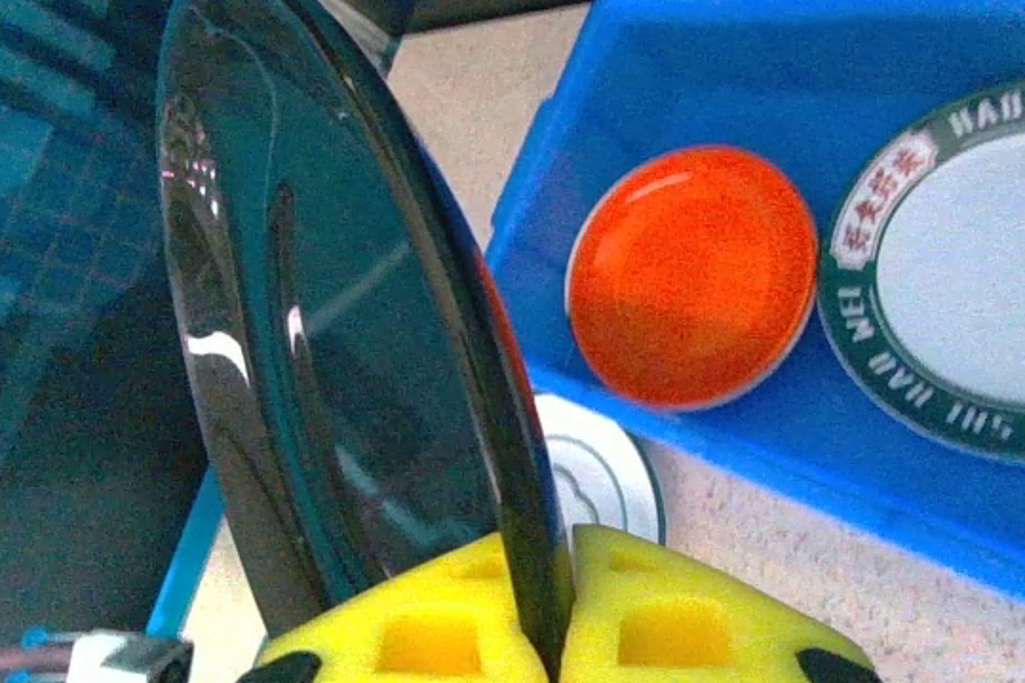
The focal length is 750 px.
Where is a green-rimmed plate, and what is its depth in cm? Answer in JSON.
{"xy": [1008, 286], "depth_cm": 32.9}
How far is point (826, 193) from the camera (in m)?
0.420
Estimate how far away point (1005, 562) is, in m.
0.243
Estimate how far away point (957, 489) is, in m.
0.335
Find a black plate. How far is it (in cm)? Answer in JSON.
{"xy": [333, 343], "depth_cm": 16.1}
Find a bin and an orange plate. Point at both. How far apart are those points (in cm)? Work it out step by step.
Bin: pixel (695, 39), depth ≈ 43.7 cm
Orange plate: pixel (691, 276), depth ≈ 42.9 cm
Offset across the image ≈ 14.0 cm
Depth offset = 43.7 − 42.9 = 0.8 cm
Total distance = √(offset across the image² + depth offset²) = √(14.0² + 0.8²) = 14.0 cm
